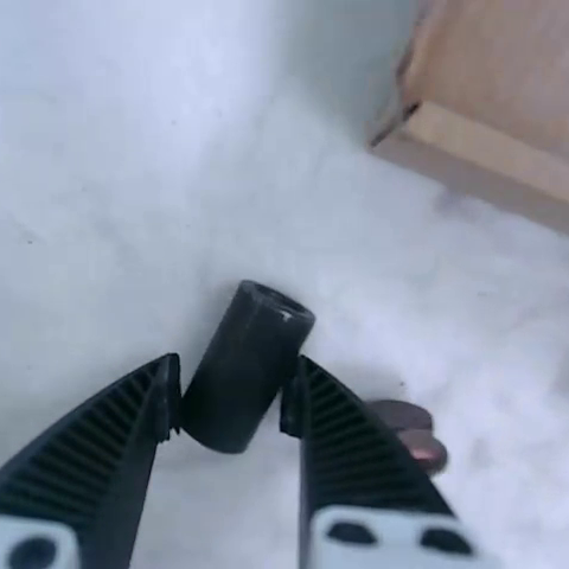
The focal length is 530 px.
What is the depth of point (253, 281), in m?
0.124
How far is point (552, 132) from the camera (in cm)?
10.9
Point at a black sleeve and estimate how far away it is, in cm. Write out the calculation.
Location: (248, 344)
Edges: (207, 446), (284, 295)
Span in the image = √((284 - 207)² + (446 - 295)²) = 169 px
Actual span ≈ 4.0 cm
Distance from the camera = focal length · actual span / span in the image = 530 · 4.0 / 169 = 12.5 cm
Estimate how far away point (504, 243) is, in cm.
11.6
